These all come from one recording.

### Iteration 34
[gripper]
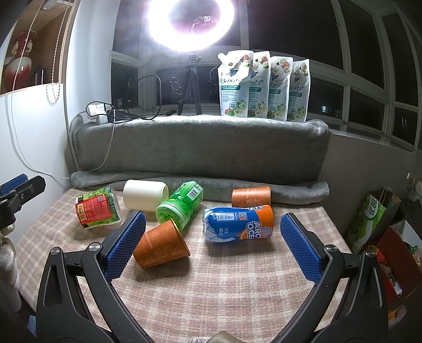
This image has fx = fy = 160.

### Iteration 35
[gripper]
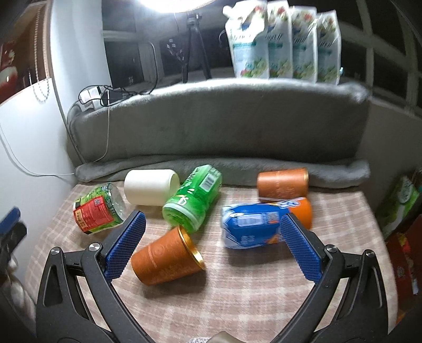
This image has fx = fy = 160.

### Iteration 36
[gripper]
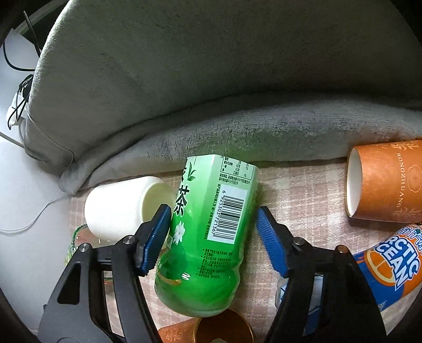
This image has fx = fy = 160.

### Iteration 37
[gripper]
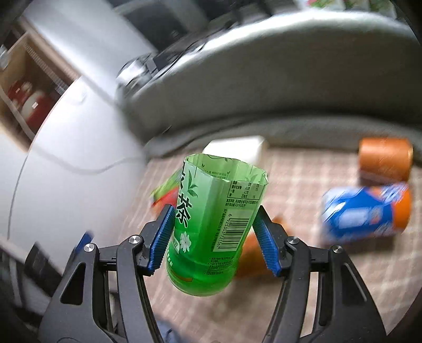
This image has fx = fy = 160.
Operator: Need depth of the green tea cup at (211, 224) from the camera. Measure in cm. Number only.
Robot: 8.9
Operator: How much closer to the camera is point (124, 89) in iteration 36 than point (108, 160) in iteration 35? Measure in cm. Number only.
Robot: 32.2
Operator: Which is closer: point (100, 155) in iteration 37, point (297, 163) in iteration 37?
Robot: point (297, 163) in iteration 37
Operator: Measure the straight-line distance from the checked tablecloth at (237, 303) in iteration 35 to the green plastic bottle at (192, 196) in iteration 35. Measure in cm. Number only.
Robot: 17.1
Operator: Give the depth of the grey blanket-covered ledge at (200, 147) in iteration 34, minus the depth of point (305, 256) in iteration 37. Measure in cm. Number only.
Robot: 34.3
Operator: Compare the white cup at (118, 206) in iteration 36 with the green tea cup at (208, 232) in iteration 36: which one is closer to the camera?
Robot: green tea cup
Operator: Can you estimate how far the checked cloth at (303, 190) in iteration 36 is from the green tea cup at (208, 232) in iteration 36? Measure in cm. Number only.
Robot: 9.0
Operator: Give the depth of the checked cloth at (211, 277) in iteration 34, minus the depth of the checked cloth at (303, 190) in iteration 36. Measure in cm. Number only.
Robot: 8.9
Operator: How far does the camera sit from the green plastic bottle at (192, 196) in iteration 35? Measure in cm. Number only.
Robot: 24.5
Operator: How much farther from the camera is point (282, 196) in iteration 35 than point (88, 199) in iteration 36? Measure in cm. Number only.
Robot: 10.3
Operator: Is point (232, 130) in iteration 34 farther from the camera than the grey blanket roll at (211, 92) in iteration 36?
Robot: yes
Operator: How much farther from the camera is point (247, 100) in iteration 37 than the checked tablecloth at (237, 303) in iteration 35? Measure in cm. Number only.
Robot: 12.3
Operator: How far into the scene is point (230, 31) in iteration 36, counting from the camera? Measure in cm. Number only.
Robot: 7.0
